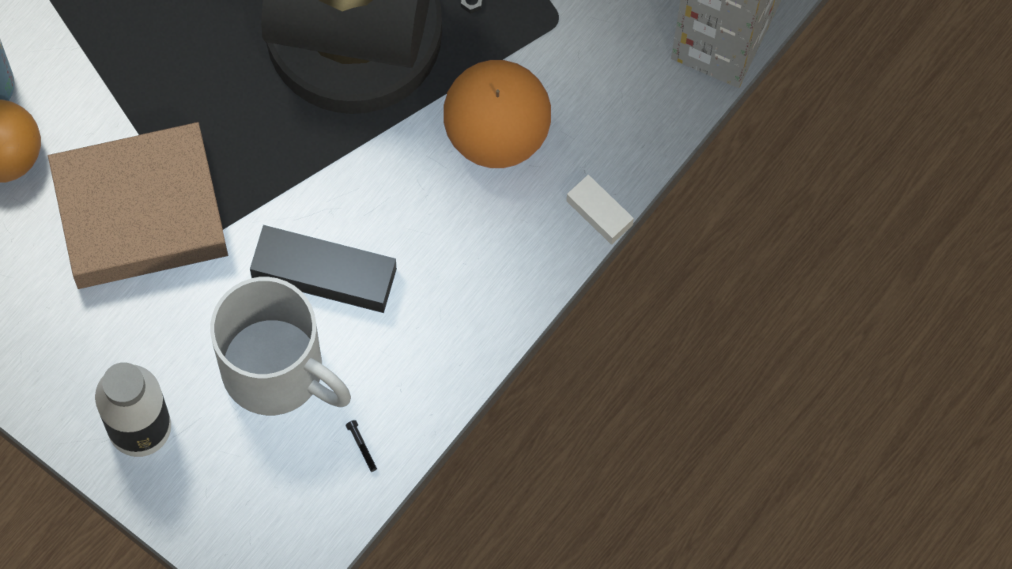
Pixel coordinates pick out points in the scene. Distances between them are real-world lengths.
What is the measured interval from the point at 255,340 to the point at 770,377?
1052mm

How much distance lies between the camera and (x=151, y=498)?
239.2 cm

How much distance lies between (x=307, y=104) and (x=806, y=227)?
1.05 meters

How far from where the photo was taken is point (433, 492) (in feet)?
10.90

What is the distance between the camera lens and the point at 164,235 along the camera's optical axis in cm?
241.9

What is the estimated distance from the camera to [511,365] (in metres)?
2.43

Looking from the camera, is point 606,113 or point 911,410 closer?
point 606,113

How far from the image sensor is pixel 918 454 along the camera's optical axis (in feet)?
10.96

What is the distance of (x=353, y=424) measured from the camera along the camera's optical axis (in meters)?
2.40

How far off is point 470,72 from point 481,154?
64mm

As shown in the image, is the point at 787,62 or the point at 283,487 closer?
the point at 283,487

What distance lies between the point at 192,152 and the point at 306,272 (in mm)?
130

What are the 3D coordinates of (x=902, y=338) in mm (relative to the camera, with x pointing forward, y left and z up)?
(3380, -423, -58)

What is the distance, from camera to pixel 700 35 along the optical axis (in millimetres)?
2438

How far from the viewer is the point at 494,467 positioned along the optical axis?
3331 mm

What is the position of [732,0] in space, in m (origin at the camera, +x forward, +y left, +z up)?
(2.352, -0.168, 0.211)
